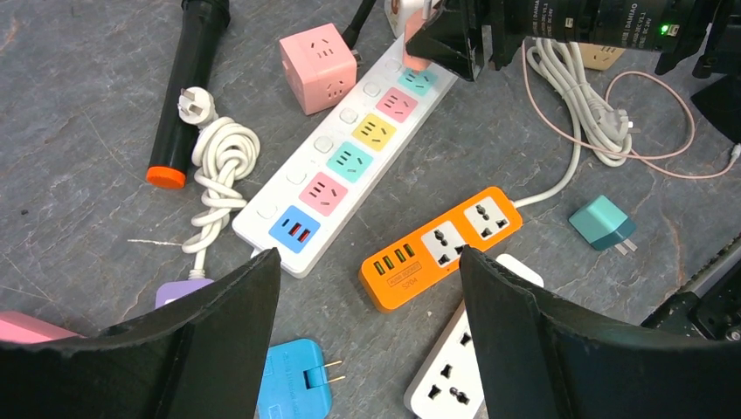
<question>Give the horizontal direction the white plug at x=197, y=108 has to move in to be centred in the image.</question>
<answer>right</answer>
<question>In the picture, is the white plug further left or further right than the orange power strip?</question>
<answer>left</answer>
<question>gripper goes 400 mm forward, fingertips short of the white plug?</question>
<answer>nope</answer>
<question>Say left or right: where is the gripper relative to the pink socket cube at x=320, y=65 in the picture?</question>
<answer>right</answer>
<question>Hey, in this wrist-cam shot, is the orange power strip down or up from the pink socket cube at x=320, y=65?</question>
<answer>down</answer>
